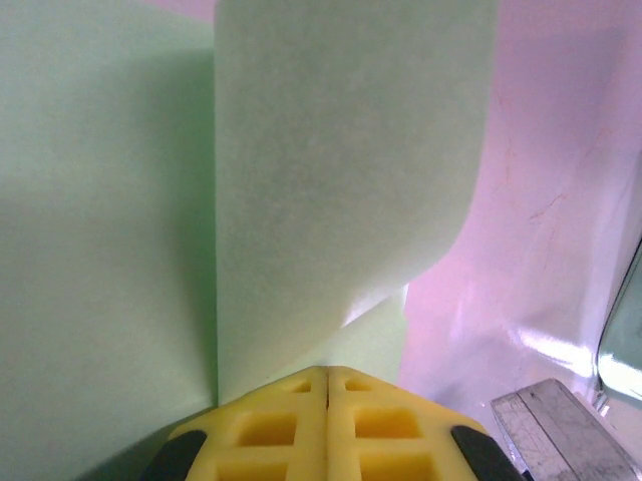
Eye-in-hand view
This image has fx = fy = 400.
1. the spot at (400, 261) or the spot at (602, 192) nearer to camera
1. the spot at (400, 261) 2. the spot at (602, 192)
1. the spot at (400, 261)
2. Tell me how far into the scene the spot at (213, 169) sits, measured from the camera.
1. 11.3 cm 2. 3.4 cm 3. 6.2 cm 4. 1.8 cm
3. 6.2 cm
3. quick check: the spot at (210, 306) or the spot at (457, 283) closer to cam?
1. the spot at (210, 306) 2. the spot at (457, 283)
1. the spot at (210, 306)
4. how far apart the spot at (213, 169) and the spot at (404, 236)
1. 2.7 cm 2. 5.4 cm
2. 5.4 cm
